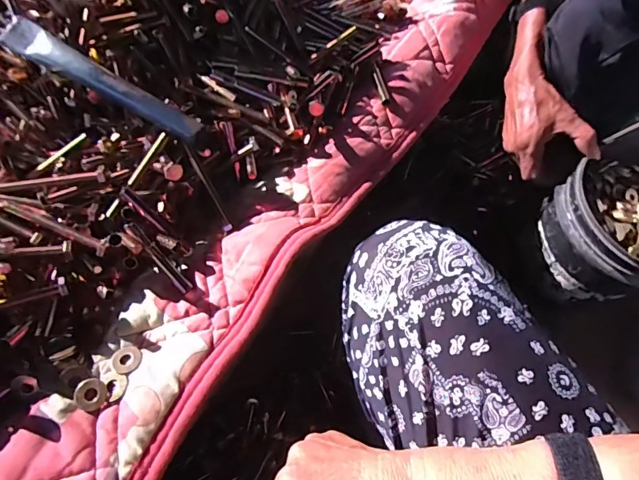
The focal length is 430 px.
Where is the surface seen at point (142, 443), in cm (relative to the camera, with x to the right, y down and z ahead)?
(-13.6, 15.5, 32.9)

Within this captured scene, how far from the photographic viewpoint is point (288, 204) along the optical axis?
1.502 ft

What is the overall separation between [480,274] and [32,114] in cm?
47.1

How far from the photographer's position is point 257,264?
40.2cm

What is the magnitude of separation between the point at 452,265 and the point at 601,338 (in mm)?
581

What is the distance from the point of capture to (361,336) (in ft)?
1.197

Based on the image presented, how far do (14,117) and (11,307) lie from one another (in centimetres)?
20.9

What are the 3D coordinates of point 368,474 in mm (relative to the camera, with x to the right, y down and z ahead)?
(29, 140, 258)

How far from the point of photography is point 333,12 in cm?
59.6

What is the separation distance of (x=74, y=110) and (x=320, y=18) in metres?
0.320

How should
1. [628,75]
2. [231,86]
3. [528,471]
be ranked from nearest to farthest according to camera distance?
[528,471]
[231,86]
[628,75]

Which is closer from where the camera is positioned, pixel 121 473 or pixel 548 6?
pixel 121 473

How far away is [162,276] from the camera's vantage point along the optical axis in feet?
1.346

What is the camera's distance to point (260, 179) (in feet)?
1.587

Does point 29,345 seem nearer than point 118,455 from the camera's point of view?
No

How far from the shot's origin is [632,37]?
1.638 feet

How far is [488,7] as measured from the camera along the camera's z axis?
641 millimetres

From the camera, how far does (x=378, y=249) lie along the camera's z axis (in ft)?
1.158

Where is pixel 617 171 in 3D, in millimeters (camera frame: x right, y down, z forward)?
(395, -90, 577)

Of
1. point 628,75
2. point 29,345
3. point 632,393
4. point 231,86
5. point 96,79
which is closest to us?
point 29,345

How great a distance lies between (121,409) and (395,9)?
23.45 inches

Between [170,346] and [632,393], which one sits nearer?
[170,346]

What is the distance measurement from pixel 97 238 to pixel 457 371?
0.334 metres
